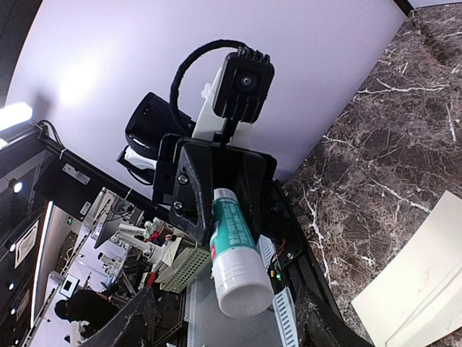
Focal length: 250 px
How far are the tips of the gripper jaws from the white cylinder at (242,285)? ~0.015 metres
